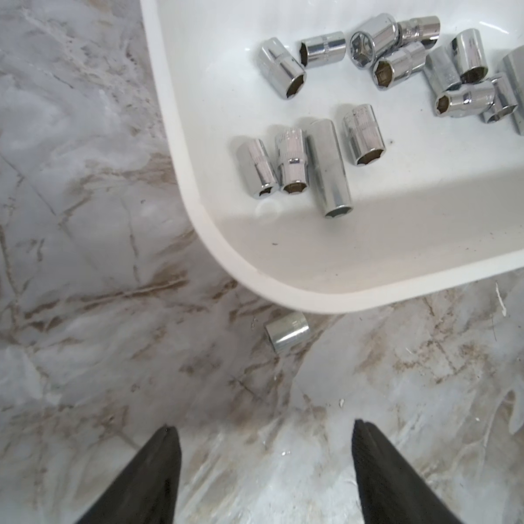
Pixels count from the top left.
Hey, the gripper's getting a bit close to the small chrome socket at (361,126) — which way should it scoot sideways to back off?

left

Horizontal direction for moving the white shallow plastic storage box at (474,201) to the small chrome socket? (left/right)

left

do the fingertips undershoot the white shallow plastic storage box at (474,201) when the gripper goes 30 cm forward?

no

